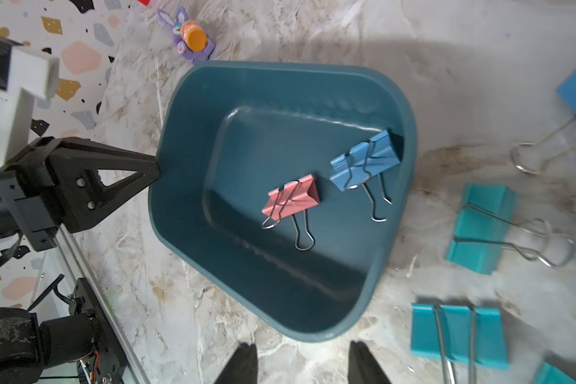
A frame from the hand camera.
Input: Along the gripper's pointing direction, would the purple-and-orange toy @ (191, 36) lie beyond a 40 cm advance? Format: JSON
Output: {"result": false}
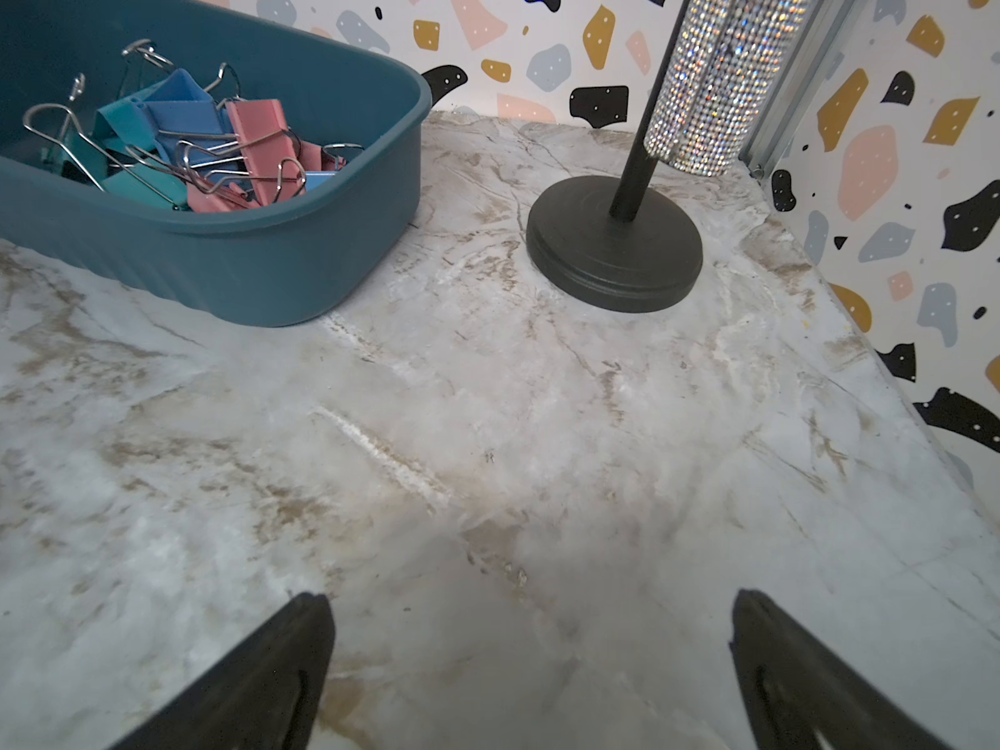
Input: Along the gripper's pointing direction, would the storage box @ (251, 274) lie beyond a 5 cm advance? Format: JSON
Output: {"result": true}
